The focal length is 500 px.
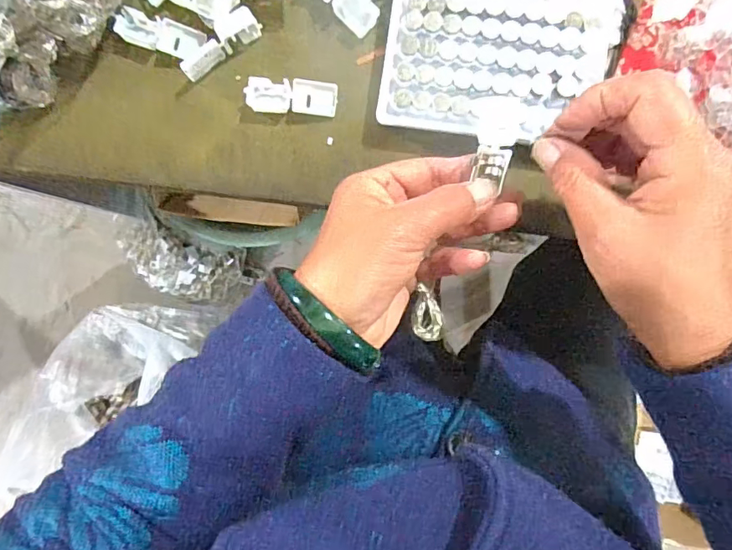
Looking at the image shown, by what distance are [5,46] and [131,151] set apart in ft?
0.266

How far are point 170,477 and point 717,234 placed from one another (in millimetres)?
268

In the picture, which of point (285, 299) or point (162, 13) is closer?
point (285, 299)

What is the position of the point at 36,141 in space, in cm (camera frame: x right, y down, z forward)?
(-21.4, -8.7, 32.2)

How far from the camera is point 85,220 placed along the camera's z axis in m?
1.008

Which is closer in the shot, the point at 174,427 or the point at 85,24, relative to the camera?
the point at 174,427

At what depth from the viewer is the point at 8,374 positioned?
1039 millimetres

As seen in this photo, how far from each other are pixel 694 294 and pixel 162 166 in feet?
0.987

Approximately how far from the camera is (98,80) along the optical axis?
0.314 meters

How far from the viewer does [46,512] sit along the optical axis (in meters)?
0.239

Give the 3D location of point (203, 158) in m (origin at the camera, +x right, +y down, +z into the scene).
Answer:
(-0.104, -0.075, 0.317)

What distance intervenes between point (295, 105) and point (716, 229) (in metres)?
0.232

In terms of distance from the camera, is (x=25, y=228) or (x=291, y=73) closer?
(x=291, y=73)

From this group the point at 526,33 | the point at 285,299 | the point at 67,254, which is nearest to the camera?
the point at 285,299

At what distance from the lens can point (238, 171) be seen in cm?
31.6

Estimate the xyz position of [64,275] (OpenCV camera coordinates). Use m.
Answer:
(-0.611, 0.001, 1.004)

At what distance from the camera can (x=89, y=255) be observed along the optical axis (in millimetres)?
1019

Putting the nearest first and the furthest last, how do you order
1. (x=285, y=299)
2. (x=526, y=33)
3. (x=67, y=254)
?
(x=285, y=299), (x=526, y=33), (x=67, y=254)

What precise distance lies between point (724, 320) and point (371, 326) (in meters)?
0.158

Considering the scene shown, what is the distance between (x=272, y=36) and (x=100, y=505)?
0.281 meters

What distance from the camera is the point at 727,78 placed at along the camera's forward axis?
0.294 m

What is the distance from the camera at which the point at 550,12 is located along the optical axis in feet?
0.954

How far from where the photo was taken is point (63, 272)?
3.304 feet
